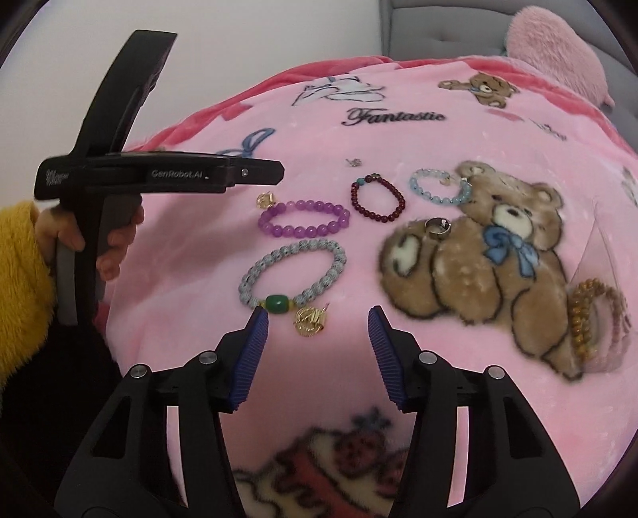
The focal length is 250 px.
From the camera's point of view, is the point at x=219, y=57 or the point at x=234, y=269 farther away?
point at x=219, y=57
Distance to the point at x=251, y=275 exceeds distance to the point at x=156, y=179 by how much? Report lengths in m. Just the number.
0.064
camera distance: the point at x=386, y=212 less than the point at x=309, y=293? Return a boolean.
false
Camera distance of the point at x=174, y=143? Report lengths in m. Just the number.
0.454
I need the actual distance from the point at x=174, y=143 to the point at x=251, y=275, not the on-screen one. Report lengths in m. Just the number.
0.481
